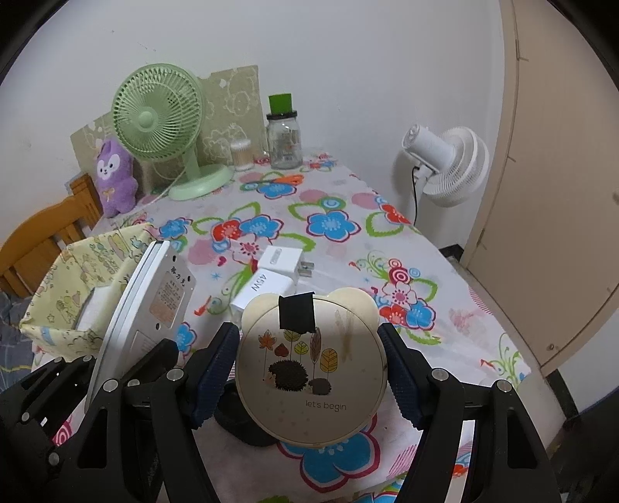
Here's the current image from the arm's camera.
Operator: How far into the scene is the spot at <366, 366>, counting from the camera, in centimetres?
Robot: 9.4 centimetres.
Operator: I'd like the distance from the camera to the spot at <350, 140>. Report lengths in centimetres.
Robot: 67.6 centimetres.
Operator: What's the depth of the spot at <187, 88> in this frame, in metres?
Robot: 0.298 metres.
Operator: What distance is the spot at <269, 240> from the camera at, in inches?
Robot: 13.3 inches.
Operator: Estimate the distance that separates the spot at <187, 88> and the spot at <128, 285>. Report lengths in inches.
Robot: 15.4 inches.
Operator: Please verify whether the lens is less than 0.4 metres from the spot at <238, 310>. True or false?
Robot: True.
